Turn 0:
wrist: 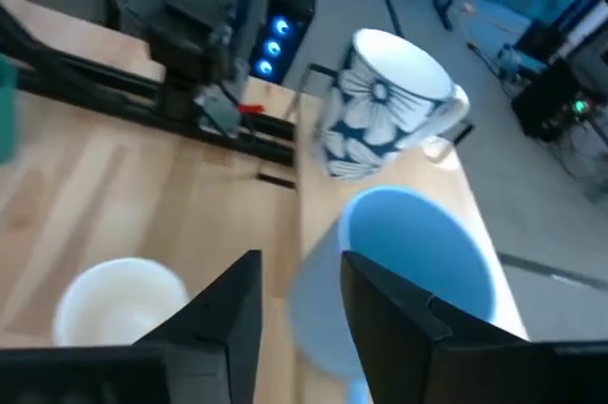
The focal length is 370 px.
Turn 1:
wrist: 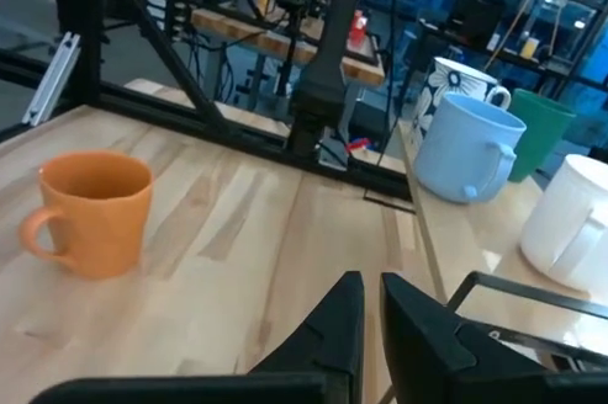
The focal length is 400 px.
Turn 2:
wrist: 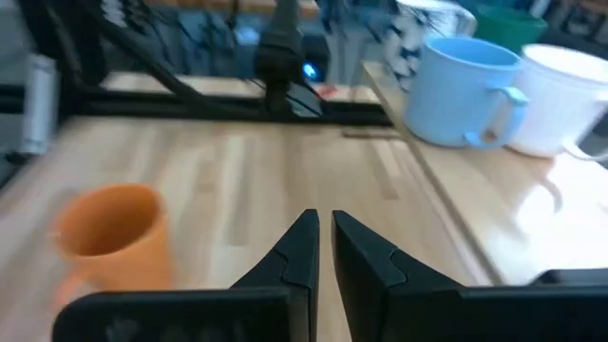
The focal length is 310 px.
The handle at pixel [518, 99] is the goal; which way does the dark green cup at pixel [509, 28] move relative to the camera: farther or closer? closer
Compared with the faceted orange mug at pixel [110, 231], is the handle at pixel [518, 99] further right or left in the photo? right
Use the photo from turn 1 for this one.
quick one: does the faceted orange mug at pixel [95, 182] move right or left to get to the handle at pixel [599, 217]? right
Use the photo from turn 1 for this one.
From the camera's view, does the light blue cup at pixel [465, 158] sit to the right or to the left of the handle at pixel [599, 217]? left
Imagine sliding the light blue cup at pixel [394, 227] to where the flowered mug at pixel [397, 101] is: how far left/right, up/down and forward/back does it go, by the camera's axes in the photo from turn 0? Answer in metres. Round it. right 0.02, up 0.08, forward 0.05
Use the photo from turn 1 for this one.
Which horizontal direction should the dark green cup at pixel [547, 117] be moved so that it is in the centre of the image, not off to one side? left
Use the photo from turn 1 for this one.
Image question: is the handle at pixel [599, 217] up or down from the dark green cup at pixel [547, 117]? down
